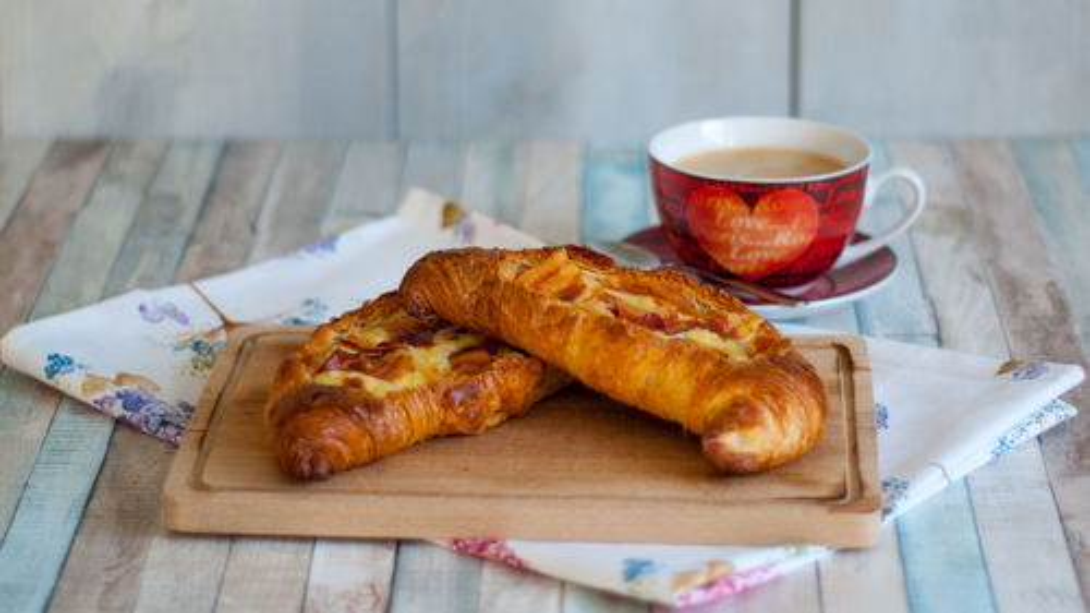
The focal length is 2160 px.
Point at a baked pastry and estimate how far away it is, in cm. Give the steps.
Pixel: (639, 343)
Opposite edges: (426, 256), (822, 417)
Span in the image = sqrt((822 - 426)**2 + (417 - 256)**2) = 427 px
Real span ~ 17.1 cm
Distance = focal length * real span / span in the image = 2160 * 17.1 / 427 = 86.5 cm
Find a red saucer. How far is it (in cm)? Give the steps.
Pixel: (816, 289)
Opposite edges: (626, 241), (888, 278)
Span in the image = sqrt((888 - 626)**2 + (278 - 241)**2) = 265 px
Real span ~ 12.5 cm
Distance = focal length * real span / span in the image = 2160 * 12.5 / 265 = 101.9 cm
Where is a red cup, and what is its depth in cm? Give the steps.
Pixel: (770, 206)
Opposite edges: (655, 193), (921, 212)
Span in the image = sqrt((921 - 655)**2 + (212 - 193)**2) = 267 px
Real span ~ 12.4 cm
Distance = focal length * real span / span in the image = 2160 * 12.4 / 267 = 100.3 cm
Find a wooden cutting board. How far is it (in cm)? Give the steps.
Pixel: (530, 472)
Opposite edges: (177, 465), (877, 478)
Span in the image = sqrt((877 - 177)**2 + (478 - 465)**2) = 700 px
Real span ~ 27.0 cm
Distance = focal length * real span / span in the image = 2160 * 27.0 / 700 = 83.3 cm
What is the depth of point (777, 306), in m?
0.982
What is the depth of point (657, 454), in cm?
84.9
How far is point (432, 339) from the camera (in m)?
0.891
